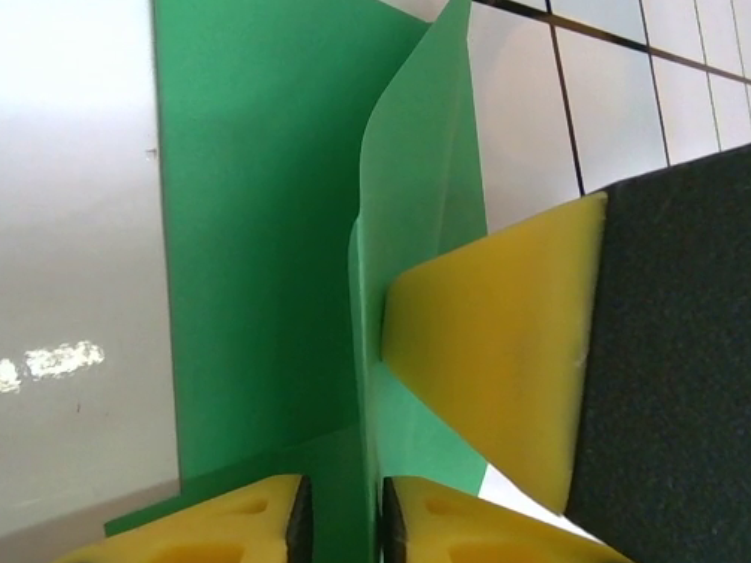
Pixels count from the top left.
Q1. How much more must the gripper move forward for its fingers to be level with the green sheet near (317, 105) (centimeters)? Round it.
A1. 5

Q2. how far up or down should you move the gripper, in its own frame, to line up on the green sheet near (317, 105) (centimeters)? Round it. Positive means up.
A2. +5

